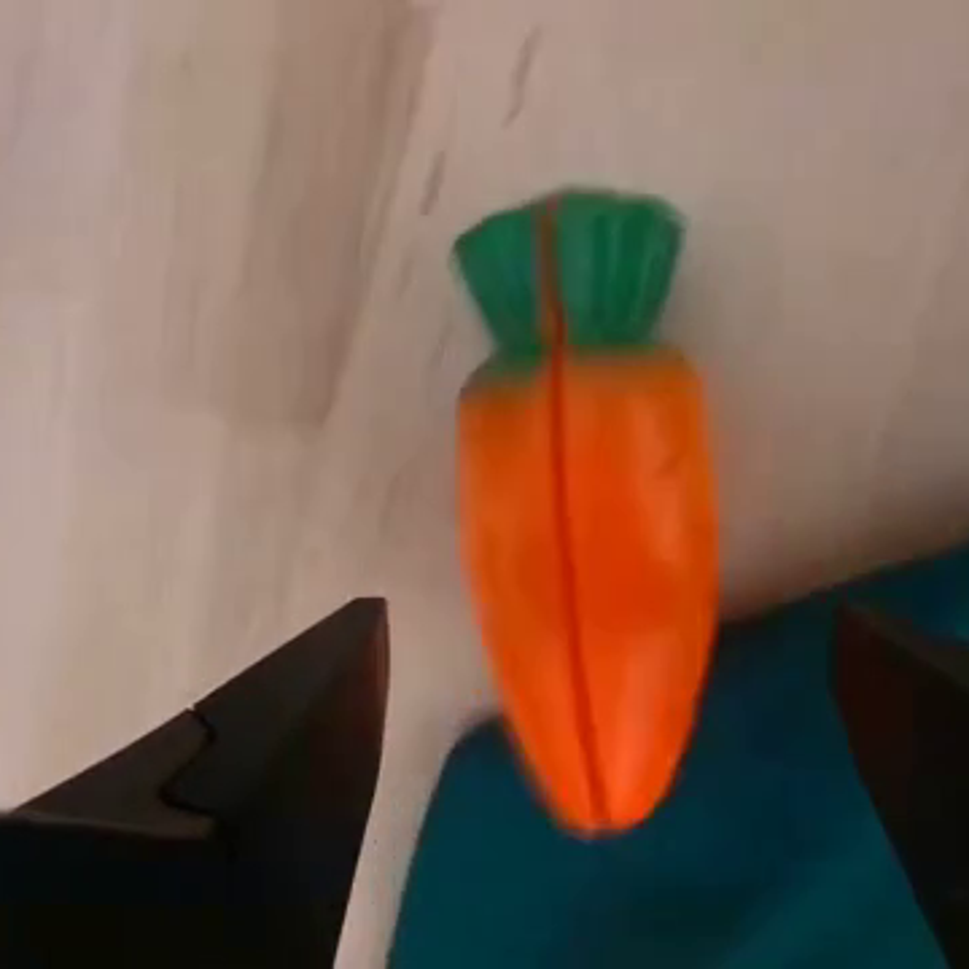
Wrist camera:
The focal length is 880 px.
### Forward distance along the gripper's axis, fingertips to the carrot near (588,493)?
1.3 centimeters

